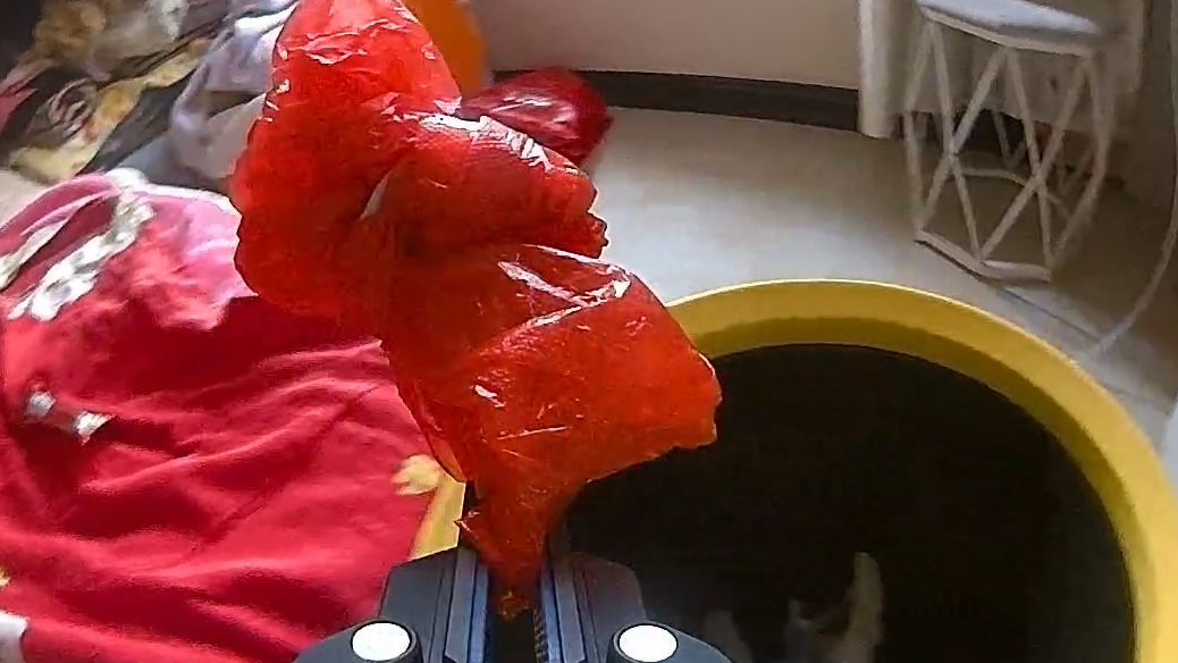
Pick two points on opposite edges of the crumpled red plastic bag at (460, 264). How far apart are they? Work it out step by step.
Actual span: about 5.1 cm
Edge pixels: (372, 335), (581, 169)
Apparent span = sqrt((581 - 372)^2 + (335 - 169)^2) = 267 px
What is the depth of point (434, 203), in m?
0.12
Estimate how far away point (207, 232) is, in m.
0.47
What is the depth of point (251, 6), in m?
1.41
